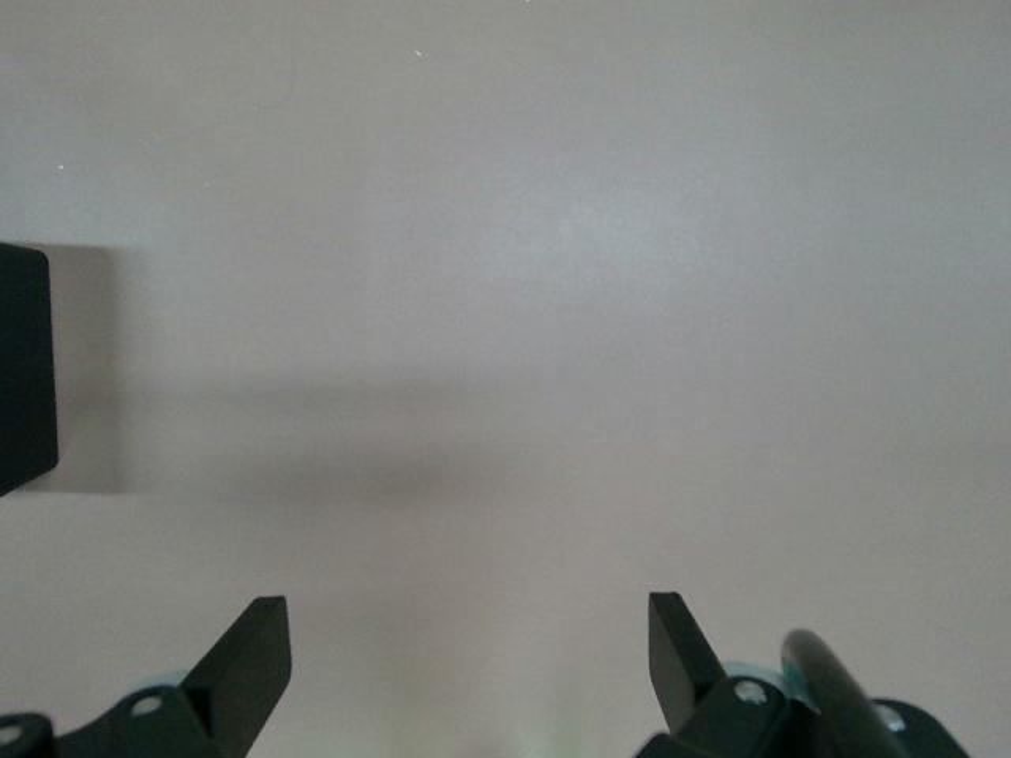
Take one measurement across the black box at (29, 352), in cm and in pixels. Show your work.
Real size: about 21.8 cm
Endpoints: (29, 250), (29, 480)
Size in the image = 480 - 250 = 230 px
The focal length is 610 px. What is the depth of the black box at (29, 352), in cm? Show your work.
Depth = focal length * real size / size in the image = 610 * 21.8 / 230 = 57.8 cm
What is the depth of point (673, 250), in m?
0.603
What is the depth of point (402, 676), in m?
0.669
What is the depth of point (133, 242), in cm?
59.8
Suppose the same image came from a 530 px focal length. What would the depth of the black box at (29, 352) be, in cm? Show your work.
Depth = focal length * real size / size in the image = 530 * 21.8 / 230 = 50.2 cm
